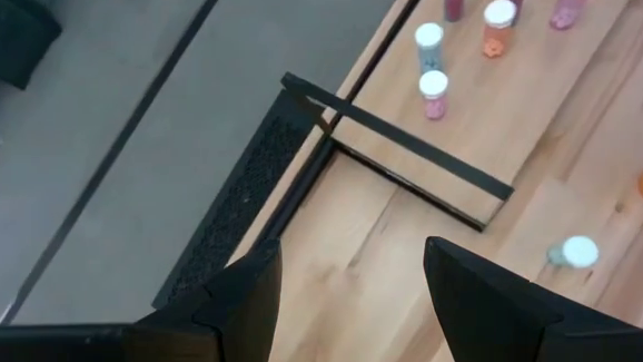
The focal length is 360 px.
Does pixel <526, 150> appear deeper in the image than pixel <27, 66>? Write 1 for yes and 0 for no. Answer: 0
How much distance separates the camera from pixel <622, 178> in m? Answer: About 0.37 meters
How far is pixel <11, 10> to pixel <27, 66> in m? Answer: About 0.30 meters
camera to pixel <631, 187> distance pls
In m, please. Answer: About 0.36 meters
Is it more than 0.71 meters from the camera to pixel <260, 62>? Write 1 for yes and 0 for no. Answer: 1
